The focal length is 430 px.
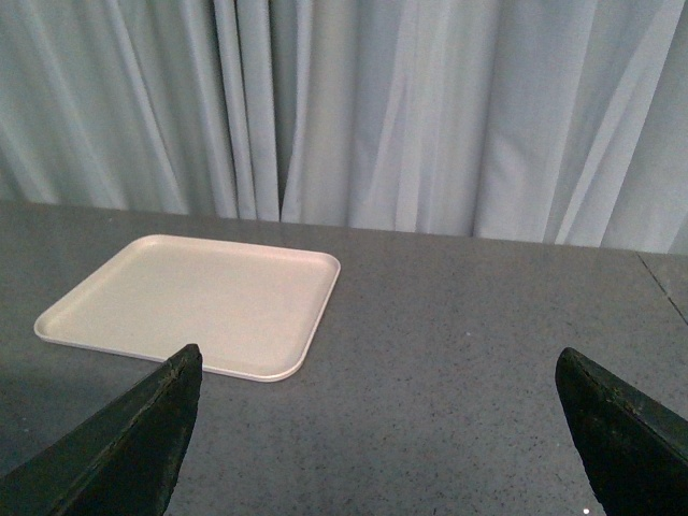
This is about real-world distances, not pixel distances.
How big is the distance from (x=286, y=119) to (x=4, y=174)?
1.808ft

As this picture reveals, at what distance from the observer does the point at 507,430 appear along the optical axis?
0.363 m

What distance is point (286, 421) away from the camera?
372 millimetres

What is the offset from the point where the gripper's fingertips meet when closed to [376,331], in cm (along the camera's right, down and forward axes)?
(2.8, 5.3, 36.9)

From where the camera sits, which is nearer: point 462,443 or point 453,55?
point 462,443

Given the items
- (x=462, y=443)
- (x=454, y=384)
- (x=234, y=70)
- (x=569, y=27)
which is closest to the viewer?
(x=462, y=443)

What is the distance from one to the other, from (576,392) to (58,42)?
76.4 cm

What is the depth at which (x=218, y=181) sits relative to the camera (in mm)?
666

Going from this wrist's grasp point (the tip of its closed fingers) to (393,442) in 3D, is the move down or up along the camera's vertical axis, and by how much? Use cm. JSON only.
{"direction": "down", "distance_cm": 12.6}

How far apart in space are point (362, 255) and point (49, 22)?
0.541 m

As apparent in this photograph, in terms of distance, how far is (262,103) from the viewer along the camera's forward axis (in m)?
0.584

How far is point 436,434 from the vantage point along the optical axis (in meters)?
0.360

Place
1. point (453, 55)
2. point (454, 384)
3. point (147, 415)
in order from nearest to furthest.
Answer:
point (147, 415)
point (454, 384)
point (453, 55)

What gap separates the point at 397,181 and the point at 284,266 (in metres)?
0.200

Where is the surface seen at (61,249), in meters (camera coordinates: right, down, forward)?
(-0.419, -0.020, 0.630)

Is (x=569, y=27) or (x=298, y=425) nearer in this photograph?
(x=298, y=425)

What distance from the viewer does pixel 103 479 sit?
0.214 ft

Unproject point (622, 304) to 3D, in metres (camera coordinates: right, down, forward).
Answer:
(0.333, 0.050, 0.508)

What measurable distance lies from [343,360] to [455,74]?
38.0cm

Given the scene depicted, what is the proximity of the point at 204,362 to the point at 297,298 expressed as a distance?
136 millimetres

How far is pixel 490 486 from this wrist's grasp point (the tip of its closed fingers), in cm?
28.5

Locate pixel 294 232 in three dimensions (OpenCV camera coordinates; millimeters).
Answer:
(-78, -47, 670)

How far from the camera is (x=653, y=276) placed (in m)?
0.560

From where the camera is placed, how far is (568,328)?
47.1 centimetres

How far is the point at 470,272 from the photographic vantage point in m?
0.570

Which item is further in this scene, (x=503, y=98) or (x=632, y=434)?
(x=503, y=98)

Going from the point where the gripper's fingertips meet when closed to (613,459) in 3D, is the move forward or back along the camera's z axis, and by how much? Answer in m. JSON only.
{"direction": "back", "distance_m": 0.020}
